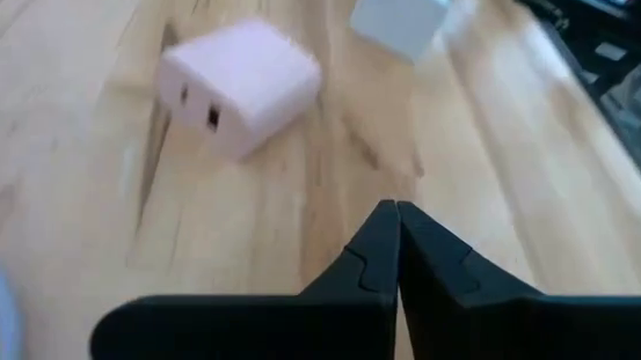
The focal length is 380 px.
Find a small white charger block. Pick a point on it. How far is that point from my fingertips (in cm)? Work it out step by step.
Where the fingertips would meet: at (397, 219), depth ≈ 11.0 cm
Small white charger block: at (238, 88), depth ≈ 13.9 cm
Ahead = object depth - fingertip depth = 13.9 - 11.0 = 2.9 cm
Right of the fingertips ≈ -5.6 cm
Down from the fingertips ≈ -4.4 cm
Distance = sqrt(ahead^2 + right^2 + down^2) = sqrt(2.9^2 + (-5.6)^2 + (-4.4)^2) = 7.7 cm
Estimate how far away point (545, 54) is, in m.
0.355
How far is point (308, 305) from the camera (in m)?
0.034
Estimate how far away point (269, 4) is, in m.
0.227
